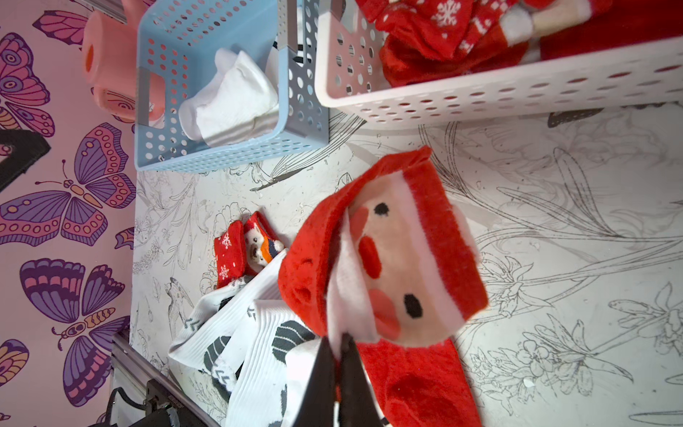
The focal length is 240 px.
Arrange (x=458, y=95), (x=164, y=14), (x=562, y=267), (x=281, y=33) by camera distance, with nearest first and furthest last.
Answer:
(x=458, y=95)
(x=562, y=267)
(x=281, y=33)
(x=164, y=14)

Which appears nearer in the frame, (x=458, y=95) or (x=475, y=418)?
(x=458, y=95)

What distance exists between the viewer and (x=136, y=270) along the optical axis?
20.80 inches

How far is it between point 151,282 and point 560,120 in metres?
0.653

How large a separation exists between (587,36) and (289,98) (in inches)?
7.86

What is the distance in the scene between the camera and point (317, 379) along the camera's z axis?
0.236ft

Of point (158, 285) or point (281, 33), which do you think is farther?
point (158, 285)

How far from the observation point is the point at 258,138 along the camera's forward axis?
0.207 metres

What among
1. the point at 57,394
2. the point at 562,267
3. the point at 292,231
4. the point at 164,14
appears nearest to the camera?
the point at 562,267

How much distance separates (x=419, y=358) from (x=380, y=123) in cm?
19.1

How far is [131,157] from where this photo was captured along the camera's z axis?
595 millimetres

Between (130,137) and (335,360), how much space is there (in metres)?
0.765

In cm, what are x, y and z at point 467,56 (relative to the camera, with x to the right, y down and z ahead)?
(8.5, -9.9, 16.7)

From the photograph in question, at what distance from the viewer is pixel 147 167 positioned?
12.40 inches

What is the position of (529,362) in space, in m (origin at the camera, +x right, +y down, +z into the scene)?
(0.135, 0.100, 0.181)

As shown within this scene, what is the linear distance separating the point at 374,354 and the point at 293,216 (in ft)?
0.533

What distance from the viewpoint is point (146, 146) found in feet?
1.131

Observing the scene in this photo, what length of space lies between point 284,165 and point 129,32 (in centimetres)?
31.8

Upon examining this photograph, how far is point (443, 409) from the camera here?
0.643 feet

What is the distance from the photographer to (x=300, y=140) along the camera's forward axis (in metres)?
0.235

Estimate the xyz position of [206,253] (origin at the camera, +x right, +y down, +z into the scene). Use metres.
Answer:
(-0.219, 0.059, 0.391)

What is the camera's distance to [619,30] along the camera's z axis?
0.483 ft

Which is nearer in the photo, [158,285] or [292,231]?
[292,231]
